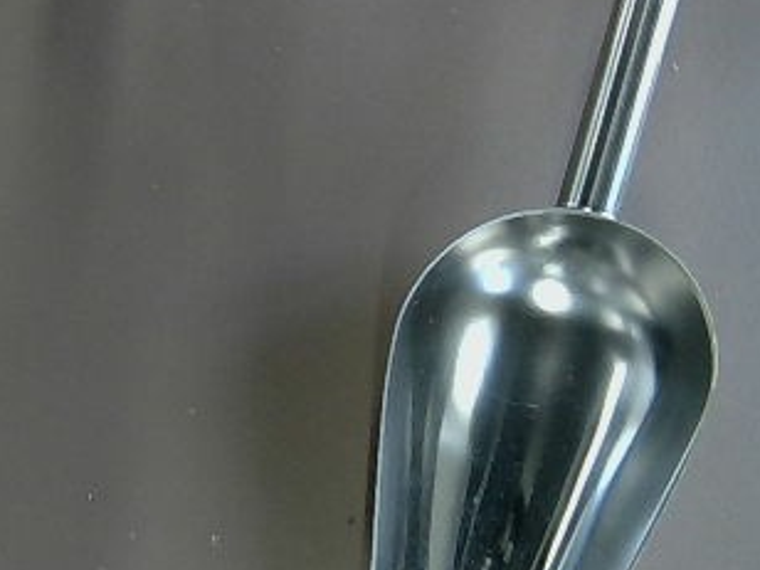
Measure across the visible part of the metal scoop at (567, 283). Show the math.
Physical span ≈ 8.2 cm
Edge pixels: (456, 242), (712, 338)
Span in the image = √((712 - 456)² + (338 - 242)²) = 273 px
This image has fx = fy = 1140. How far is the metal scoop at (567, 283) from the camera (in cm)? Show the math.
Depth = focal length × physical span / span in the image = 1140 × 8.2 / 273 = 34.2 cm
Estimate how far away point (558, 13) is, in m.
0.395
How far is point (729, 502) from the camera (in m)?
0.379
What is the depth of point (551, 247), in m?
0.351
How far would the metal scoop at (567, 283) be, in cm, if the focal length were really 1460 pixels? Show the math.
Depth = focal length × physical span / span in the image = 1460 × 8.2 / 273 = 43.9 cm
